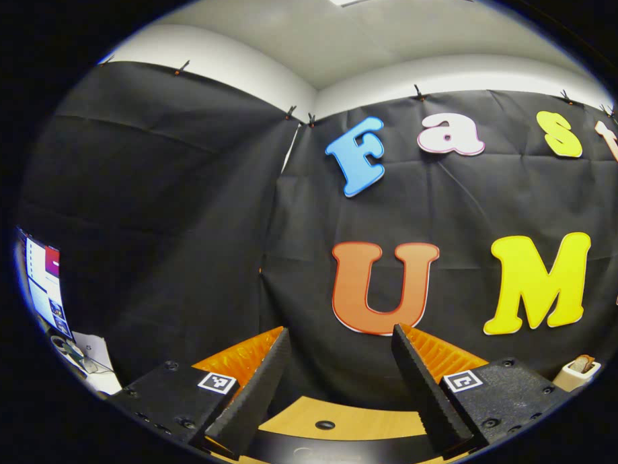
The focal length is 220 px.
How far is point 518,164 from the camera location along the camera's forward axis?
0.34 metres

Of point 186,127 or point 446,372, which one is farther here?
point 186,127

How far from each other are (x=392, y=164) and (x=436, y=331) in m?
0.57

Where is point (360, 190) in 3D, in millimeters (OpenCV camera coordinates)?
(165, -152, 664)

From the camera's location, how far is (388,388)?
0.41 m

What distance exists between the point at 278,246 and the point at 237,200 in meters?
0.24

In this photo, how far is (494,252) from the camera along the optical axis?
362mm

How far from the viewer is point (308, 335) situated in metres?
0.58

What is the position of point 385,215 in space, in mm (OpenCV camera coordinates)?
(222, -57, 590)

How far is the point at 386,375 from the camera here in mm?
420

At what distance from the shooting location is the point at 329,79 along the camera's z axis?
1.29 metres

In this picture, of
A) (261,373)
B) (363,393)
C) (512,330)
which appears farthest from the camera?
(363,393)

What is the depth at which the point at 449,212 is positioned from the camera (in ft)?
1.55

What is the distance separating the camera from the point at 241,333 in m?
0.65

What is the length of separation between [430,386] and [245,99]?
103.5 centimetres

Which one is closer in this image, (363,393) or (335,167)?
(363,393)

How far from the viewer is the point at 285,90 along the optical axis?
4.036 ft

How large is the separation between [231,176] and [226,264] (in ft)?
1.15

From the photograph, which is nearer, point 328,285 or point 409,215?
point 409,215

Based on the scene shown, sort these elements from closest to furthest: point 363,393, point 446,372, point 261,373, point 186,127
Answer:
point 446,372, point 261,373, point 363,393, point 186,127

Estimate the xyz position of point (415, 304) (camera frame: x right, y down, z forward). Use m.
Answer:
(0.260, 0.209, 0.457)

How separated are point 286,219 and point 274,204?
0.334 ft

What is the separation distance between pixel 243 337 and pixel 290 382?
25.5cm
